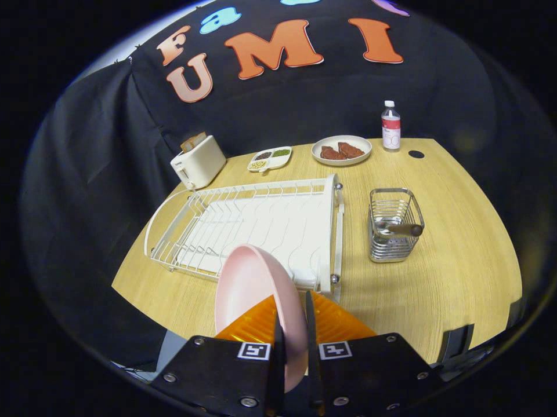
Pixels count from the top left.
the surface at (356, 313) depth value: 22cm
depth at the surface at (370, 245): 26cm
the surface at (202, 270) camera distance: 38cm
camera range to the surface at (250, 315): 10cm
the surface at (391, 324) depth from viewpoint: 18cm
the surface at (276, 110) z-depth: 66cm
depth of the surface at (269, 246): 37cm
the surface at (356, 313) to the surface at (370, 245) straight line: 12cm
